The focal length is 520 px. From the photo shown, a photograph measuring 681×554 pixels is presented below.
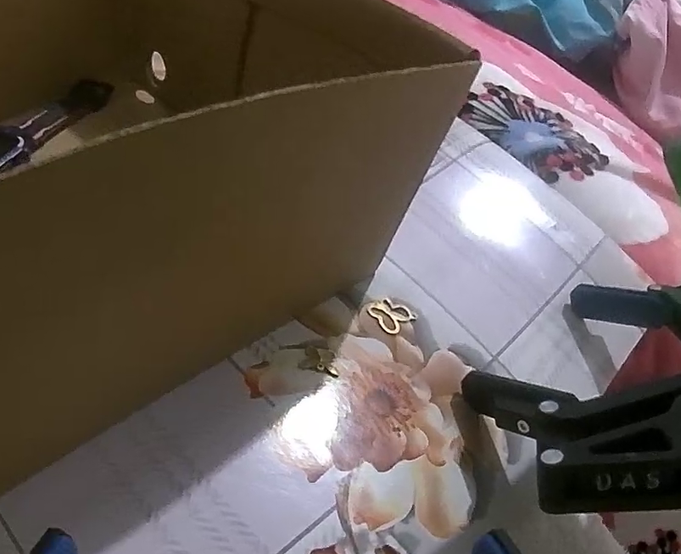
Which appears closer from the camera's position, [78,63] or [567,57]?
[78,63]

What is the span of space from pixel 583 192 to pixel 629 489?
0.26m

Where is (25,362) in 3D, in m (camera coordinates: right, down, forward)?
(-0.072, 0.017, 0.103)

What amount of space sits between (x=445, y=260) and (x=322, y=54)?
11.7 centimetres

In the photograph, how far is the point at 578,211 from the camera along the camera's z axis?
32.0 centimetres

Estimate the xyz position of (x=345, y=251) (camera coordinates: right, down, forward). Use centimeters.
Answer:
(0.2, -1.0, 19.8)

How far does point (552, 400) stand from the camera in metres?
0.17

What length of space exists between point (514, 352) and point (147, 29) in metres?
0.27

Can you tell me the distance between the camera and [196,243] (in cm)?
12.5

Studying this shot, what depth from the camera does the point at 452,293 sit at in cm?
24.9

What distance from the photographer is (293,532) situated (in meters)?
0.15

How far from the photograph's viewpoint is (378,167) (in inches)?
6.61

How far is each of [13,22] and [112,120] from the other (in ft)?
0.29

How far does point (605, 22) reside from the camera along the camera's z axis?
551 millimetres

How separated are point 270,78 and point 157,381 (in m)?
0.15

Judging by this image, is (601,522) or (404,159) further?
(601,522)

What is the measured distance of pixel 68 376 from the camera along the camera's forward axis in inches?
4.72

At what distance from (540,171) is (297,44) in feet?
0.69

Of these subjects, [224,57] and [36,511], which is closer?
[36,511]

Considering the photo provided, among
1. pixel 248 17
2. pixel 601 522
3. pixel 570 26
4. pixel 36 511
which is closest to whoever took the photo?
pixel 36 511

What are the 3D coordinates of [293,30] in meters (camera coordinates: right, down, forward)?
(-0.017, -0.111, 0.214)

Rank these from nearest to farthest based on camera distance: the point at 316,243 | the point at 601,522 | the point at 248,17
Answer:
the point at 316,243
the point at 601,522
the point at 248,17

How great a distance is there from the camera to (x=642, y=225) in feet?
1.09
